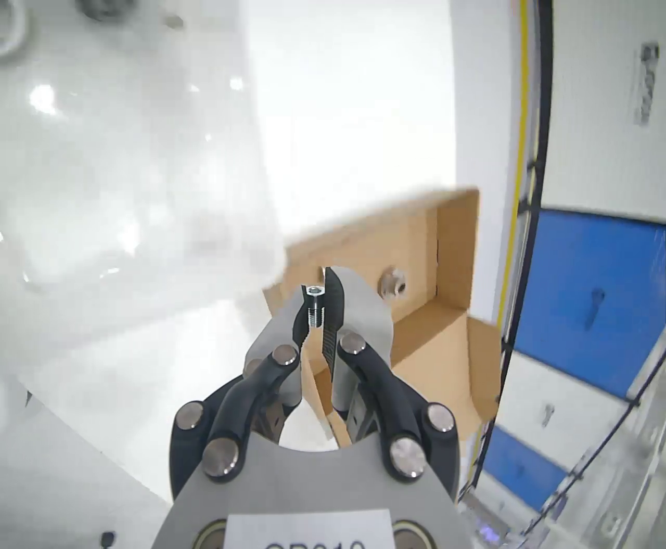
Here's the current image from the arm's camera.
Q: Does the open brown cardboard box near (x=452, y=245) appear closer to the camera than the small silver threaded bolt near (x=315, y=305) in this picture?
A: no
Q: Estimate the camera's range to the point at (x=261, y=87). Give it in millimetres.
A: around 226 mm
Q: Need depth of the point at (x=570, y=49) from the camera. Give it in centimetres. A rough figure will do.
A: around 111 cm
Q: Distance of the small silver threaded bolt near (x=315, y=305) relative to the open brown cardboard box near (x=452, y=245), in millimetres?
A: around 345 mm
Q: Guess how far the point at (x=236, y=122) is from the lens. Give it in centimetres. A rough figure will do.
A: around 22 cm
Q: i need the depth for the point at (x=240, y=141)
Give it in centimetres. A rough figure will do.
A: around 23 cm
